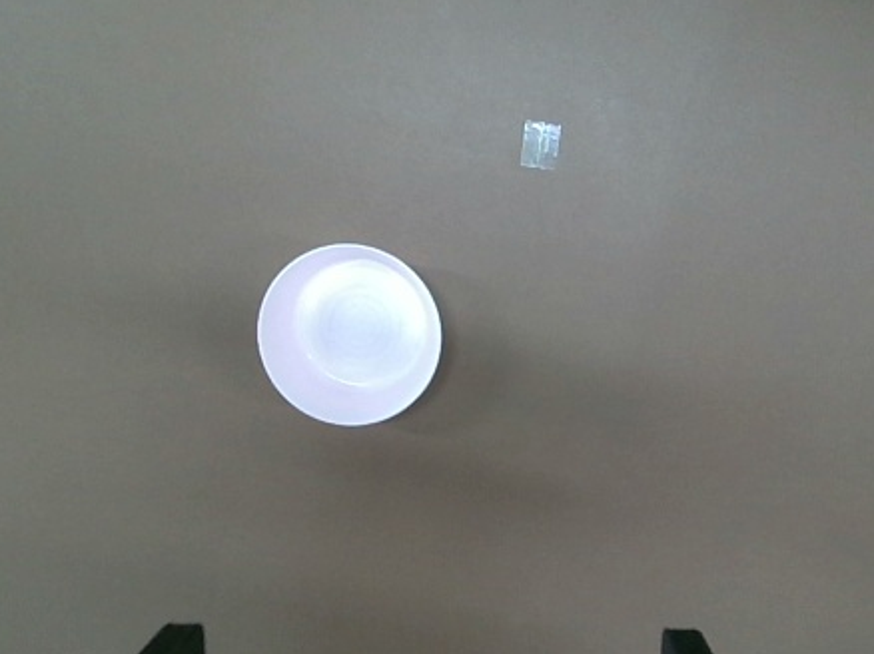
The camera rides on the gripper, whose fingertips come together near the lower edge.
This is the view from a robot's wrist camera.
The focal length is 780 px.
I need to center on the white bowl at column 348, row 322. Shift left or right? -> left
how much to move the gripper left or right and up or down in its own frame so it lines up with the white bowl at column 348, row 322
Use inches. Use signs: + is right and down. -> (-3.4, -2.0)
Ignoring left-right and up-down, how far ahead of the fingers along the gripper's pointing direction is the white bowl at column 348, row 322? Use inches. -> 15.1
